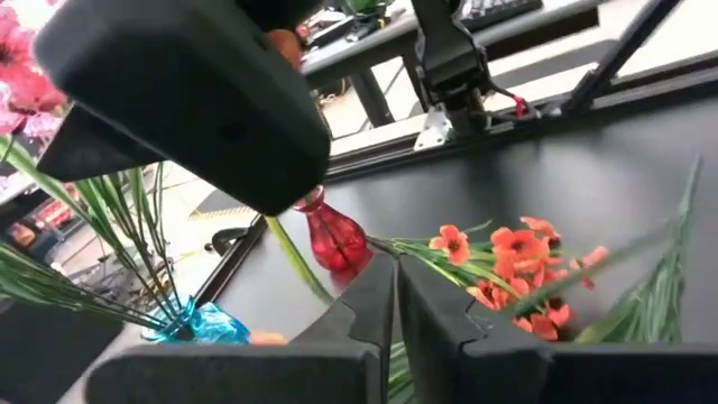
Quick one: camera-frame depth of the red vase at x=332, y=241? Approximately 43.6 centimeters.
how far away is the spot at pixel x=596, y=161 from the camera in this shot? Approximately 39.8 centimeters.
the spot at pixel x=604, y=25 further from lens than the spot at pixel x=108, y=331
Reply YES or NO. NO.
